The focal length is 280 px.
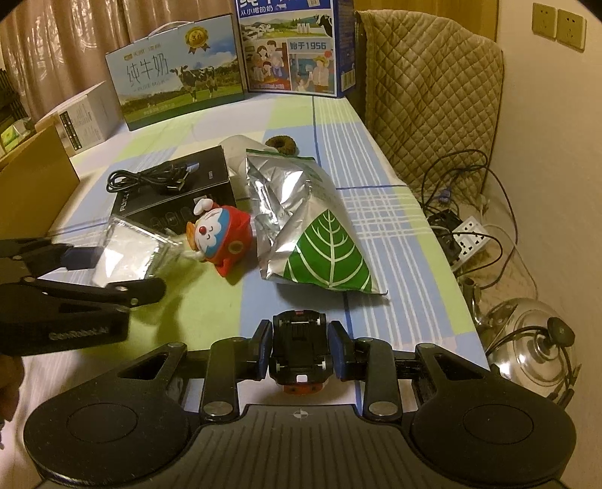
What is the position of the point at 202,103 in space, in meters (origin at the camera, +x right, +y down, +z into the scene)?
(-0.207, -0.335, 0.502)

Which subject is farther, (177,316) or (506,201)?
(506,201)

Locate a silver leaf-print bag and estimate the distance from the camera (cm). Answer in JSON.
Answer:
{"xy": [301, 222], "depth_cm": 19.8}

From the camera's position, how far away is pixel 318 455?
4.4 centimetres

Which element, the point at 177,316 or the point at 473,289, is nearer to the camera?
the point at 177,316

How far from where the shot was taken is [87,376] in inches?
6.55

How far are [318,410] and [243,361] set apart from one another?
4.1 centimetres

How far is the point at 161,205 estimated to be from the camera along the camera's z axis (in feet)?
0.76

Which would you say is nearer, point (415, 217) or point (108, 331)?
point (108, 331)

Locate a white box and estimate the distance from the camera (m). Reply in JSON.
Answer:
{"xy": [81, 117], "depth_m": 0.428}

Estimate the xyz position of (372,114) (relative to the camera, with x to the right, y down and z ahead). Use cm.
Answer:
(16.6, -34.2, 57.6)

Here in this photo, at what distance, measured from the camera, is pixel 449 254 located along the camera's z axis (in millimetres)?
536

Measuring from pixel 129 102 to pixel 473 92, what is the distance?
32.51 inches

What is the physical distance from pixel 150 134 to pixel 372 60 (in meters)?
0.50

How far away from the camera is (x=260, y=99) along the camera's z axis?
0.51 m

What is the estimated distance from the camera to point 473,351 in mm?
163

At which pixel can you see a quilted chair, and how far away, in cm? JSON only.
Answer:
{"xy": [433, 94], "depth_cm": 54.4}

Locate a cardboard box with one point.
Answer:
(34, 188)

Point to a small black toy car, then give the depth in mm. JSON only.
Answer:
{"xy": [299, 348], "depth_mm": 126}

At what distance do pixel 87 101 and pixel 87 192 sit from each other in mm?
271

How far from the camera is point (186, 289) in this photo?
8.60 inches

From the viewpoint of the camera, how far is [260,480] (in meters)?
0.04
